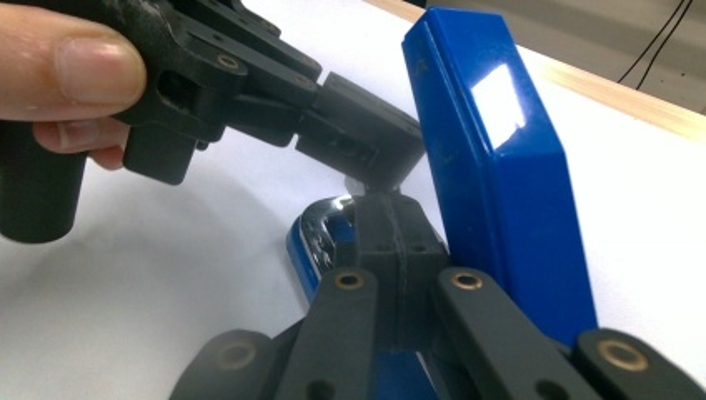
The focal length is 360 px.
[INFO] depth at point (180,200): 17.2 cm.
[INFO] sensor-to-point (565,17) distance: 116.2 cm.
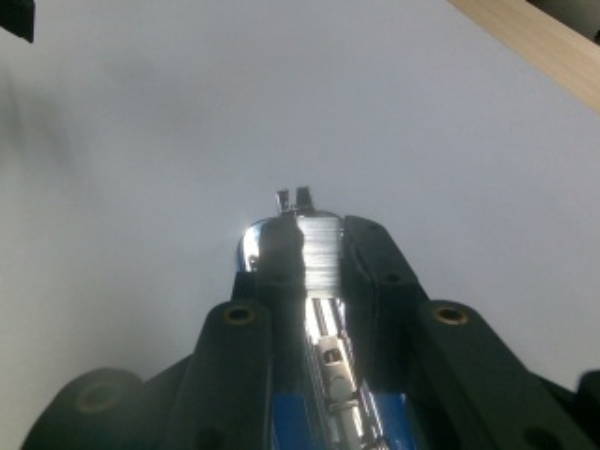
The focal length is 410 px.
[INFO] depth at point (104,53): 31.1 cm.
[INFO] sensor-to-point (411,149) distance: 25.1 cm.
